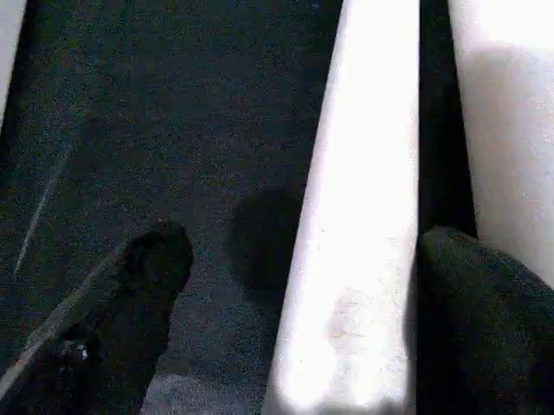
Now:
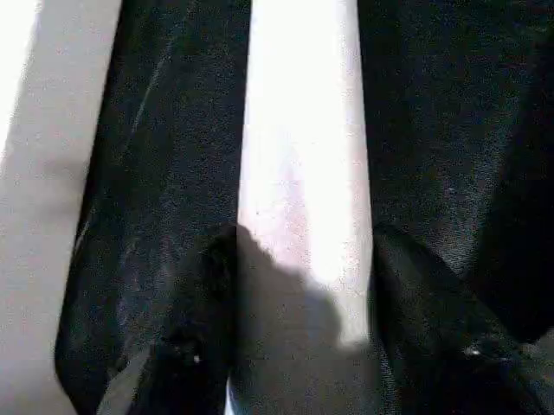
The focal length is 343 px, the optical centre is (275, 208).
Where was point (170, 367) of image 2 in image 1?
on the gripper
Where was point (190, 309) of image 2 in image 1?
on the gripper
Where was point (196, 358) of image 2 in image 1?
on the gripper
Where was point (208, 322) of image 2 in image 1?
on the gripper
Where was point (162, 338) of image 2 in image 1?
on the gripper
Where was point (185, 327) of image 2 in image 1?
on the gripper
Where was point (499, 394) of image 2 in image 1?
on the gripper
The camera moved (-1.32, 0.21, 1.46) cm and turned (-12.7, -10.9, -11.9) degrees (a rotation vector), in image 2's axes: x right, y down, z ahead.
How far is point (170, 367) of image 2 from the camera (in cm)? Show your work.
In image 1: it moves with the camera, so can't triangulate
Estimated depth ≈ 5.8 cm
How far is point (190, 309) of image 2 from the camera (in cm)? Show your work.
In image 1: it moves with the camera, so can't triangulate
Estimated depth ≈ 6.8 cm
